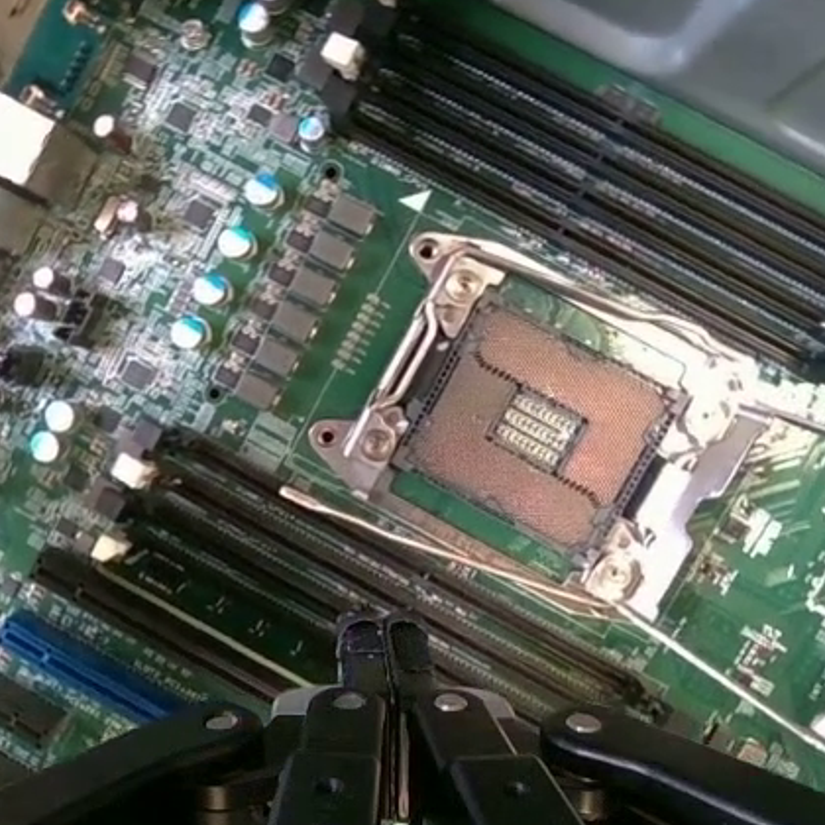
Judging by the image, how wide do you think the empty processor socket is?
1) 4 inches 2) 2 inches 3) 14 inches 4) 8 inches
2) 2 inches
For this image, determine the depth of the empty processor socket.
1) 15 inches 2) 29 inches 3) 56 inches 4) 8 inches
4) 8 inches
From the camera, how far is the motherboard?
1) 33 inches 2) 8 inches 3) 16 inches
2) 8 inches
